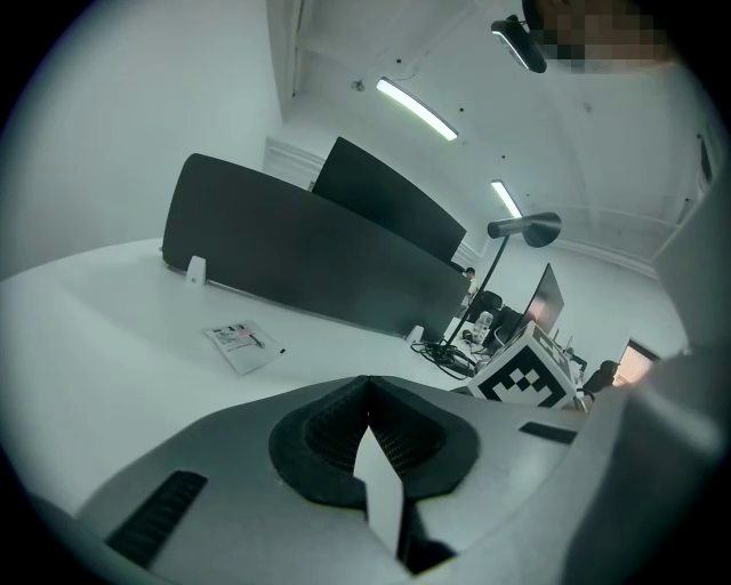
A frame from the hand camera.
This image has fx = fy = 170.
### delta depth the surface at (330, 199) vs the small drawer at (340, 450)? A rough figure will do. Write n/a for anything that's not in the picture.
n/a

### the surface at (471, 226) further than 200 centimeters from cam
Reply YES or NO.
YES

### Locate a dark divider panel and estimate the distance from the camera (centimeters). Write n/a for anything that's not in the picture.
(298, 257), 34 centimeters

